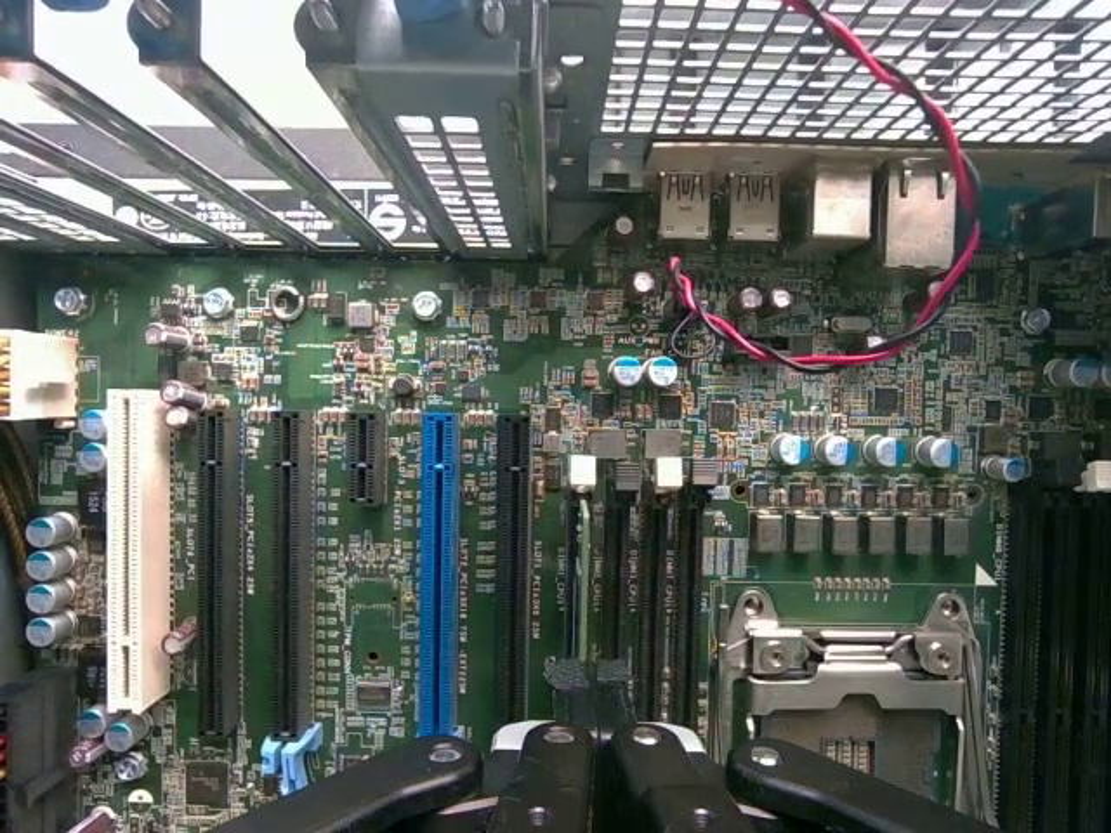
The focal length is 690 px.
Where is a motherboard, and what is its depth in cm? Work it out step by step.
Pixel: (384, 502)
Endpoints: (44, 546), (1007, 521)
Size in pixels = sqrt((1007 - 44)**2 + (546 - 521)**2) = 963 px
Physical size ~ 26.9 cm
Distance from the camera = focal length * physical size / size in pixels = 690 * 26.9 / 963 = 19.3 cm
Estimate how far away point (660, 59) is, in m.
0.12
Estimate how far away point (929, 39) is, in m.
0.11
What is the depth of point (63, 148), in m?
0.12
